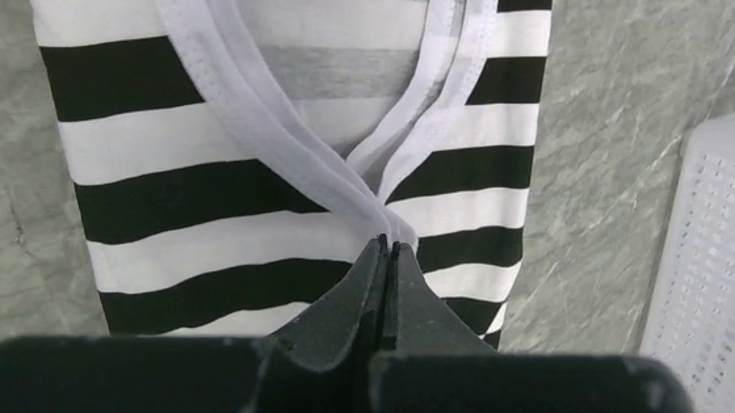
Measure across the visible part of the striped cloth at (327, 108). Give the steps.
True size ~ 18.2 cm
Opposite edges: (57, 108), (537, 108)
Apparent size = 537 - 57 = 480 px
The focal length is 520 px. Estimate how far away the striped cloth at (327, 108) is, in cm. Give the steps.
Distance = focal length * true size / apparent size = 520 * 18.2 / 480 = 19.7 cm
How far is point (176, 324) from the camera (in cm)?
18.3
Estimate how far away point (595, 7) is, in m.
0.272
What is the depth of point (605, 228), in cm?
35.4
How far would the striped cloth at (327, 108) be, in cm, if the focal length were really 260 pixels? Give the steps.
Distance = focal length * true size / apparent size = 260 * 18.2 / 480 = 9.9 cm
